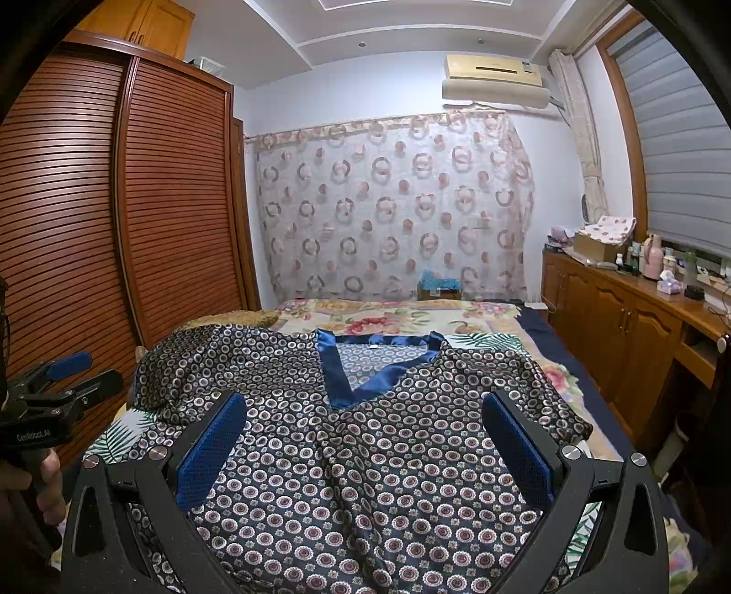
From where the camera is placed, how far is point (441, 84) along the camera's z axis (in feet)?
5.445

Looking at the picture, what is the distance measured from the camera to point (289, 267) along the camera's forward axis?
2.421 m

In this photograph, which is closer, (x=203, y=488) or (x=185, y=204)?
(x=203, y=488)

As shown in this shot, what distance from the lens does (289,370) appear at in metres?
0.487

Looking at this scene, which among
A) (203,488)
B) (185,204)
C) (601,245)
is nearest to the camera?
(203,488)

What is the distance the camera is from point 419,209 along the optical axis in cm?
206.6

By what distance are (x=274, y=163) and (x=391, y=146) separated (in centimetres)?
100.5

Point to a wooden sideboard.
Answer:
[640,320]

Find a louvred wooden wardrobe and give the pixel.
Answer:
[114, 229]

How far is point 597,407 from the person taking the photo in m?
0.600

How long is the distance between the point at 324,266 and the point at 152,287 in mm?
1576

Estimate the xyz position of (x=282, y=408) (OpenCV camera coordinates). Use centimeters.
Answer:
(-11.6, 13.9, 38.2)

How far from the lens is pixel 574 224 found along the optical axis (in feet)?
5.816

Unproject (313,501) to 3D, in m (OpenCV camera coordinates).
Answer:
(-0.049, 0.188, 0.234)

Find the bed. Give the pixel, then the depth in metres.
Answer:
(411, 320), 1.390 metres

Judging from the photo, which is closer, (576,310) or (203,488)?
(203,488)

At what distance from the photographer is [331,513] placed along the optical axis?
8.62 inches

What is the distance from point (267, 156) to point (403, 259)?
4.901 feet

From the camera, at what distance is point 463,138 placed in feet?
5.888

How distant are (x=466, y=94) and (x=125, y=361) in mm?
2589
